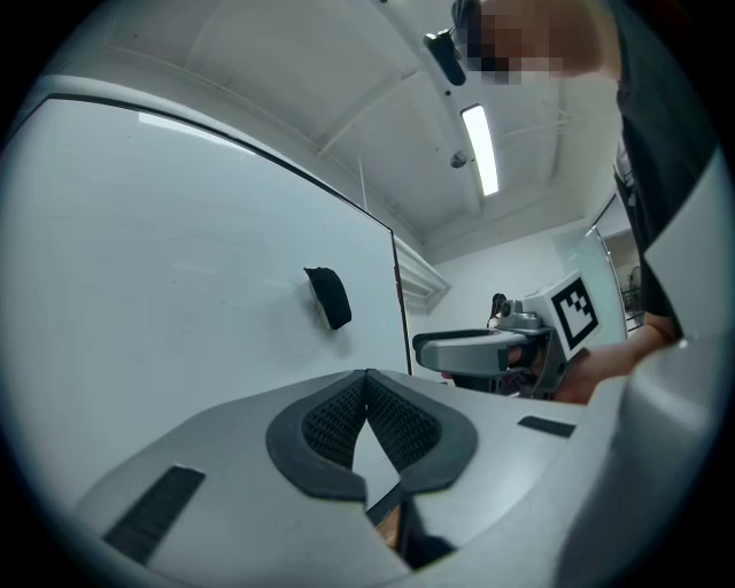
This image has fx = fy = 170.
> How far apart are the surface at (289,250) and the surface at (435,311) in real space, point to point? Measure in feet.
10.3 ft
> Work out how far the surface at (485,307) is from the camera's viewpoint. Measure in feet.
8.5 ft
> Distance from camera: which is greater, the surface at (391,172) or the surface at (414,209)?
The surface at (414,209)
